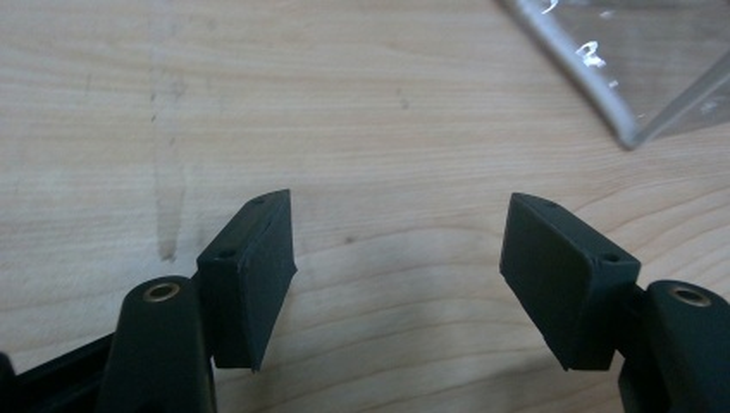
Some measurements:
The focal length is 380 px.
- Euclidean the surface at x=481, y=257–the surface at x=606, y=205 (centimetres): 6.9
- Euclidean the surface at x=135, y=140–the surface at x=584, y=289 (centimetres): 13.9
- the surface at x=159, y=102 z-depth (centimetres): 13.7
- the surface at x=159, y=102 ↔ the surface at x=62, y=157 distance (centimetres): 3.6
